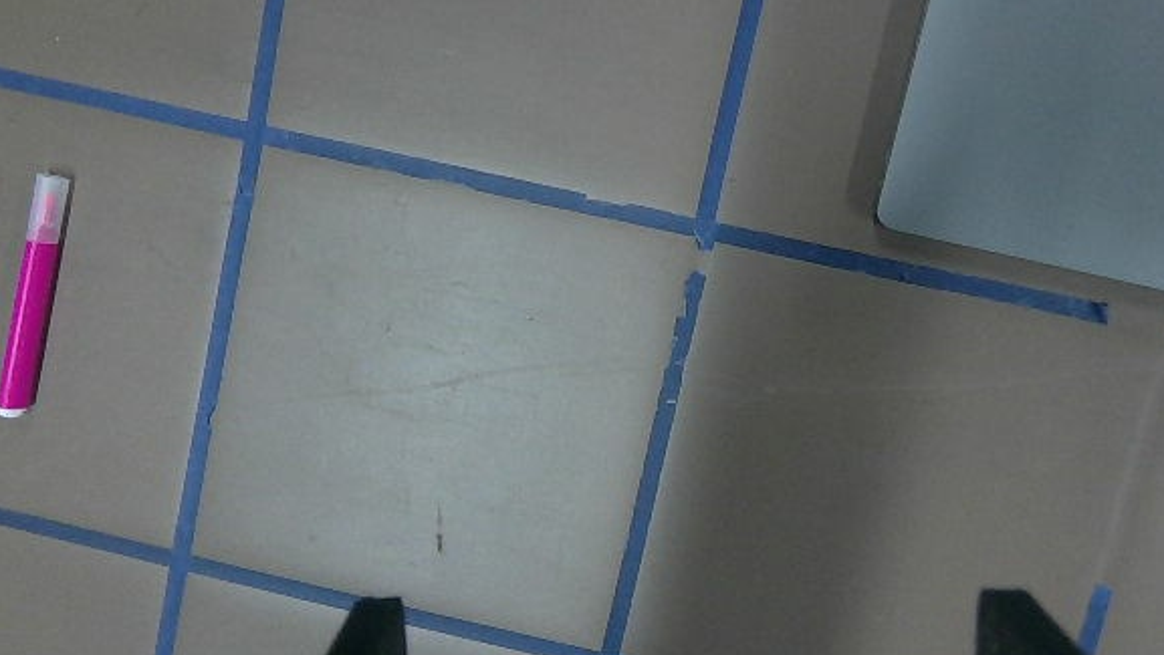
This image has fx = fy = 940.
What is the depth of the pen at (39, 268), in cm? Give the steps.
Actual size ~ 13.2 cm
Edge pixels: (12, 416), (56, 176)
Size in pixels = sqrt((56 - 12)**2 + (416 - 176)**2) = 244 px
Depth = focal length * actual size / size in pixels = 940 * 13.2 / 244 = 50.9 cm
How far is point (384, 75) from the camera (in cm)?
47.9
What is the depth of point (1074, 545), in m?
0.479
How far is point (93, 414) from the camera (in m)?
0.508
